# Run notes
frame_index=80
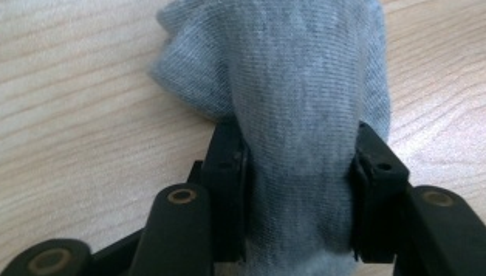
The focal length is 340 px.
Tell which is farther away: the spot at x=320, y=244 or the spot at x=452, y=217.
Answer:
spot at x=320, y=244
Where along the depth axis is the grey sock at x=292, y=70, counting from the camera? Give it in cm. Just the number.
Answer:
7.9
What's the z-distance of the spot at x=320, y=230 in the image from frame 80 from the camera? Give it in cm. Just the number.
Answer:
8.5
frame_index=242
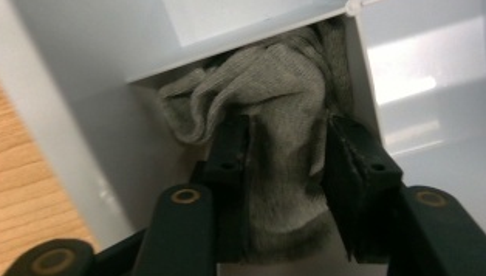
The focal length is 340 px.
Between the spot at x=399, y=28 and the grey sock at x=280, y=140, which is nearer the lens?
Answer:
grey sock at x=280, y=140
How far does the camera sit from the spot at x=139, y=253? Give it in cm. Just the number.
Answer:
5.7
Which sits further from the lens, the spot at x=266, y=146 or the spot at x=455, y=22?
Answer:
spot at x=455, y=22
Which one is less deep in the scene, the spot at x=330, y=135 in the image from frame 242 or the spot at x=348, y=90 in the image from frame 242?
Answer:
spot at x=330, y=135 in the image from frame 242
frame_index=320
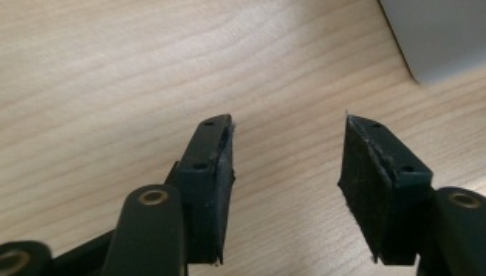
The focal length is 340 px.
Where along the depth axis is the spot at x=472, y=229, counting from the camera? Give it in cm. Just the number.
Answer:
6.1
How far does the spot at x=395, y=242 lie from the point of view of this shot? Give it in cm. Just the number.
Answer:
7.8
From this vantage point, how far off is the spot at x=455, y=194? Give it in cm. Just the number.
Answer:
7.1
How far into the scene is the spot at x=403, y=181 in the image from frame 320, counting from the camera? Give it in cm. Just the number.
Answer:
7.2
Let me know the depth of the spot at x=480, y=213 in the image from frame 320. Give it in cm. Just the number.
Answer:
6.5
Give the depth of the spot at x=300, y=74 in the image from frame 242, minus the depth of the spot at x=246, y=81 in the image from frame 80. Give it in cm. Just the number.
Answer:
2.8
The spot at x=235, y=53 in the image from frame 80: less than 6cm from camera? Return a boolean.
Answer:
false
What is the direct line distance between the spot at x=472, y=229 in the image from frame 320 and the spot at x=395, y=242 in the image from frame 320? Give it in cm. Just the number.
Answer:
2.0
